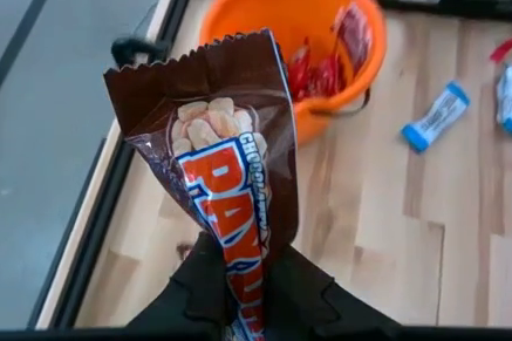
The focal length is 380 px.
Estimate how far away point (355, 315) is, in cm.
6.2
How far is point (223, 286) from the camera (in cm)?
7.3
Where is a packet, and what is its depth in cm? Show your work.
Position in the image: (202, 104)
Opposite edges: (188, 53), (264, 324)
Apparent size = sqrt((264 - 188)^2 + (324 - 53)^2) = 281 px
Actual size: about 6.4 cm
Distance from the camera = focal length * actual size / apparent size = 380 * 6.4 / 281 = 8.7 cm
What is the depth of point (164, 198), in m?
0.448
